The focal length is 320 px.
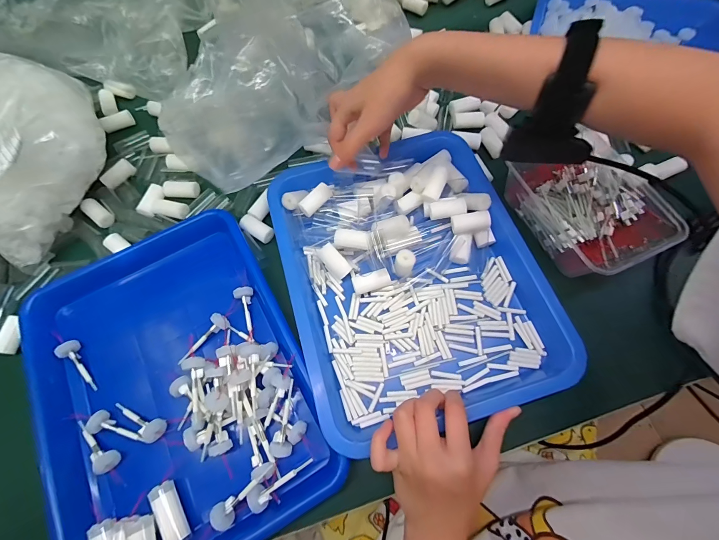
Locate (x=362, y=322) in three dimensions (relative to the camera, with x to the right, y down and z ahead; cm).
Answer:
(0.3, 5.8, 35.5)

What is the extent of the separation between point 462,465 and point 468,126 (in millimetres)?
420

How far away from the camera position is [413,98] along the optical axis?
0.303 m

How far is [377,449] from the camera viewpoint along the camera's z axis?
0.265m

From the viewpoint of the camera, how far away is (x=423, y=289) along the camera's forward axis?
367 mm

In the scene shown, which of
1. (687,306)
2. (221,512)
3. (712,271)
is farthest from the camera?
(221,512)

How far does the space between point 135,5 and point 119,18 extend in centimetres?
4.0

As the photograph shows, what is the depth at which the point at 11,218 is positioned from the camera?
1.170 ft

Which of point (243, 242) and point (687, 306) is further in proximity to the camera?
point (243, 242)

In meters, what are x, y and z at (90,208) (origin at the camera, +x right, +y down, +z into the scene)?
(-0.348, -0.079, 0.419)

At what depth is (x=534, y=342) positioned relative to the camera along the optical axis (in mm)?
340

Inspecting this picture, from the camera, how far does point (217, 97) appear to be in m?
0.399

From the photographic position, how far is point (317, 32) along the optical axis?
1.792 feet

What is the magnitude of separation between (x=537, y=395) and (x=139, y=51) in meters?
0.718

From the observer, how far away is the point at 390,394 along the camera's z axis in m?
0.326

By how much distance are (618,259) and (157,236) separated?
1.738ft

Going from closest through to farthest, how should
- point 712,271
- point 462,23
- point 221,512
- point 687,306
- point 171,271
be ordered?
point 712,271
point 687,306
point 221,512
point 171,271
point 462,23

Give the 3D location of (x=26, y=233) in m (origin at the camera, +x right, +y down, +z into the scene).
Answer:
(-0.376, -0.041, 0.366)

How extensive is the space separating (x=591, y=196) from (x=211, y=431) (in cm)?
45.6

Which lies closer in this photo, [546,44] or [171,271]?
[546,44]

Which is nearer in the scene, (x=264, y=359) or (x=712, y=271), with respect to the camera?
(x=712, y=271)

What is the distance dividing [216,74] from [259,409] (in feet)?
1.285

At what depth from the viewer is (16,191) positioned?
1.136 feet
